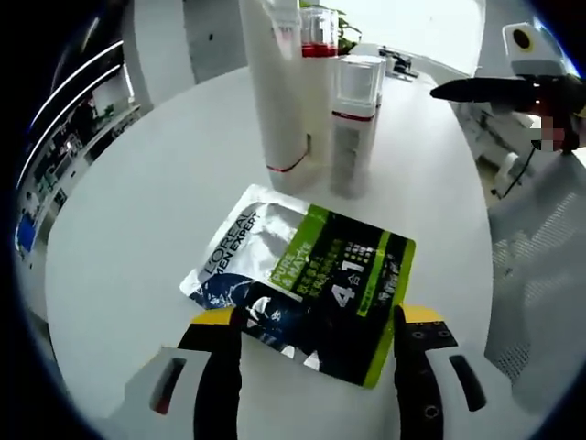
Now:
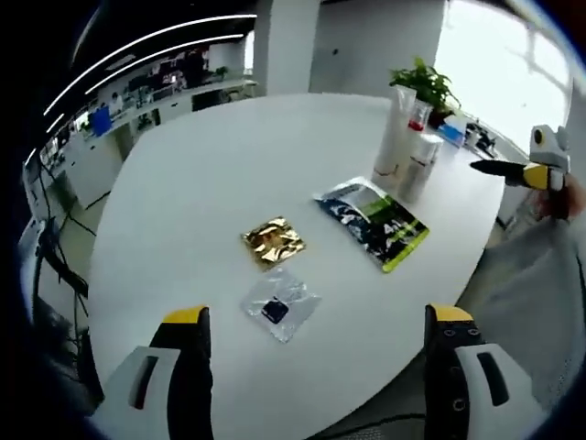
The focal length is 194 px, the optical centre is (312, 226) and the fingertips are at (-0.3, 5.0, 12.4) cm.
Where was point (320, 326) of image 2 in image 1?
out of view
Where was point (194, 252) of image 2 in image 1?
out of view
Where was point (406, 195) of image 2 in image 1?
[349, 185]
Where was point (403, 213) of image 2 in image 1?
[356, 230]
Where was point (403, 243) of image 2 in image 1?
[385, 299]
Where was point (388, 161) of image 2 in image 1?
[287, 142]
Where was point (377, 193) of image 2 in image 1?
[293, 209]
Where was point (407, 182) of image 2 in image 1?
[341, 163]
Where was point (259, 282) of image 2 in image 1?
out of view
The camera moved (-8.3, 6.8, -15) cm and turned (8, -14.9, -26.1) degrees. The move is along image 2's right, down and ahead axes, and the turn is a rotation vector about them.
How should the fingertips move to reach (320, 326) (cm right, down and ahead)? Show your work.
Same point in image 1: out of view, so can't triangulate
Depth ≈ 17.2 cm
Right of the camera ≈ 0.7 cm
Down from the camera ≈ 9.8 cm
Offset = (right, down, depth) - fingertips = (0.7, 9.8, 17.2) - (-0.3, 5.0, 12.4) = (1.0, 4.8, 4.8) cm
Between the fingers? no
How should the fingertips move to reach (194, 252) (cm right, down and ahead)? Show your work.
Same point in image 1: out of view, so can't triangulate
Depth ≈ 21.6 cm
Right of the camera ≈ -15.3 cm
Down from the camera ≈ 3.4 cm
Offset = (right, down, depth) - fingertips = (-15.3, 3.4, 21.6) - (-0.3, 5.0, 12.4) = (-15.0, -1.6, 9.2) cm
Between the fingers? no
